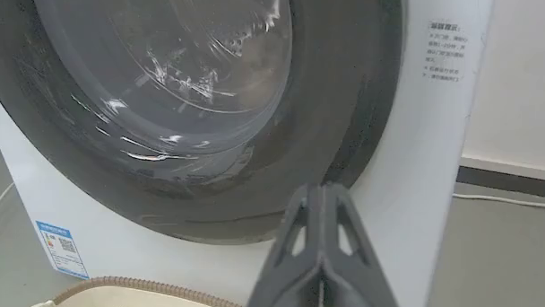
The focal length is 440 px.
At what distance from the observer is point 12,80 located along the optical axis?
1.739 ft

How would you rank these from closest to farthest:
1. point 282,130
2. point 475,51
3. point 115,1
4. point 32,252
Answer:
point 475,51, point 282,130, point 115,1, point 32,252

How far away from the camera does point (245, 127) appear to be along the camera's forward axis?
1.616 ft

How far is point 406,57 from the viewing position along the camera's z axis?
0.36 metres

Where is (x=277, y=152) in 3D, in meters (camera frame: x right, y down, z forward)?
(0.005, -0.001, 0.422)

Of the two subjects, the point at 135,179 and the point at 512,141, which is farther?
the point at 512,141

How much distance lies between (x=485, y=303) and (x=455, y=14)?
56.0 centimetres

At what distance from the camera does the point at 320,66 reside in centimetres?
36.1

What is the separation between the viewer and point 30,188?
0.68 m

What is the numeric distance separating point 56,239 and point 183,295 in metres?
0.29

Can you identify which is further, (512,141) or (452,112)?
(512,141)

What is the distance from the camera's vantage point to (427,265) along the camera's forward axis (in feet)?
1.50

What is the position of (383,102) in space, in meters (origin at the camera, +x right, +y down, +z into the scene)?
(0.086, -0.039, 0.335)

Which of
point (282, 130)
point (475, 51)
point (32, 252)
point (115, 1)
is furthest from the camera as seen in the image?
point (32, 252)

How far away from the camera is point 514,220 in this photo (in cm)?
87.2

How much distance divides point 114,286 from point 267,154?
30.9 centimetres

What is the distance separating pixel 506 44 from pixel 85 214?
80.0cm

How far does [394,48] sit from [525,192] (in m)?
0.79

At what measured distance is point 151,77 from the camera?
21.89 inches

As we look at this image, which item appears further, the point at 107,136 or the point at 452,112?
the point at 107,136

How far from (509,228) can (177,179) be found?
2.291ft

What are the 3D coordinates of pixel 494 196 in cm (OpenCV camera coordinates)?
(49.4, 9.5, 93.5)

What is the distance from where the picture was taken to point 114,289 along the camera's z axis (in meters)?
0.59
